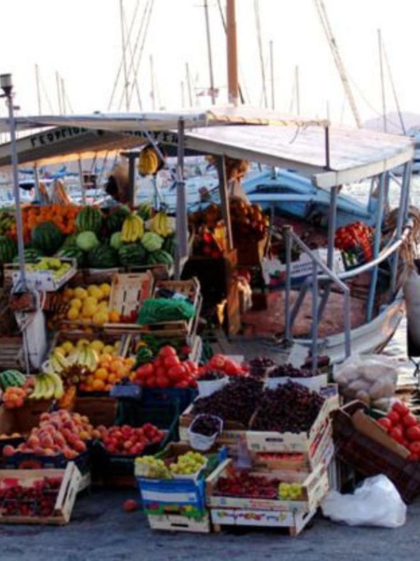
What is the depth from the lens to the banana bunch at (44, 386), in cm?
957.0
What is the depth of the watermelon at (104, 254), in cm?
1233.6
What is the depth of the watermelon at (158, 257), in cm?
1223.4
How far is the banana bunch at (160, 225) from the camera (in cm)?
1263.3
